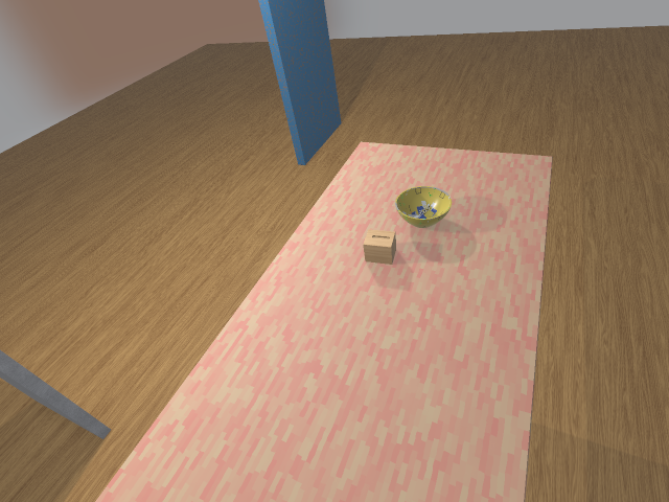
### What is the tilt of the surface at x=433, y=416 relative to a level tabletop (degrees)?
0 degrees.

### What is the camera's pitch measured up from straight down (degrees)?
47 degrees.

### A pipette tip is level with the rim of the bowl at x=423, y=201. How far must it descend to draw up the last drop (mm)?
58 mm.

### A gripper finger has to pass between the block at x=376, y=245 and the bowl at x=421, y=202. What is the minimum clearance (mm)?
52 mm.

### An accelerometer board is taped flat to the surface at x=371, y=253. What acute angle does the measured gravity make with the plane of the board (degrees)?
0 degrees.

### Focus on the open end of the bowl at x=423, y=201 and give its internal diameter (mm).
125 mm.

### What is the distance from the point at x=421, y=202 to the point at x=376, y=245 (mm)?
215 mm.

